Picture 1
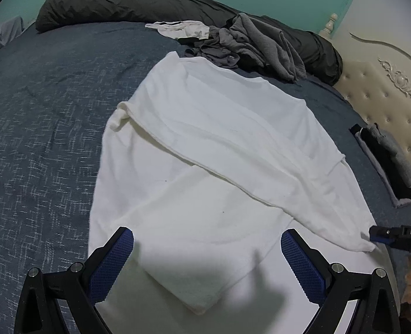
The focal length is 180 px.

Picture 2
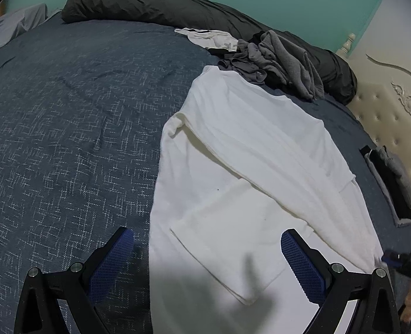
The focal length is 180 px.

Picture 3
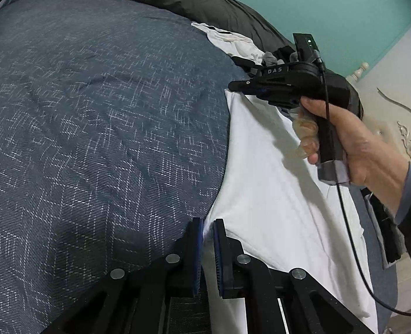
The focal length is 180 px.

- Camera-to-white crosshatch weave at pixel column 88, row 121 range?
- 104 millimeters
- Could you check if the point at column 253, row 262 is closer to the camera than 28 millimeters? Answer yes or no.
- No
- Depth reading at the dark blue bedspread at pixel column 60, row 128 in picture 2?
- 149 millimeters
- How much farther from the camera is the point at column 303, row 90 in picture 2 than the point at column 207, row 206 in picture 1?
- 359 millimeters
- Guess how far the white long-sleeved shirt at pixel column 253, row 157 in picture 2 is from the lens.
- 218 millimeters
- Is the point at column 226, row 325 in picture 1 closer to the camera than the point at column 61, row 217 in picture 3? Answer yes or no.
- No
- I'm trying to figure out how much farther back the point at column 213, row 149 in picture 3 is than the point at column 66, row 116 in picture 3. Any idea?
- 66 millimeters
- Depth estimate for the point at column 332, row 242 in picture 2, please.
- 188 millimeters
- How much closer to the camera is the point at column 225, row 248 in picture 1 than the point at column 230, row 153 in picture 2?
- 73 millimeters
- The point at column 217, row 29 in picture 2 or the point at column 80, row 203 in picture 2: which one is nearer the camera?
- The point at column 80, row 203 in picture 2
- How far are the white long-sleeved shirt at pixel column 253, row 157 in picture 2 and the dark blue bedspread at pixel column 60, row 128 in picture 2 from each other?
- 232 millimeters
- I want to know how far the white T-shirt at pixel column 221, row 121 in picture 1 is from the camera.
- 225 millimeters
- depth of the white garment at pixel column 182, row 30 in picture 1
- 507 millimeters
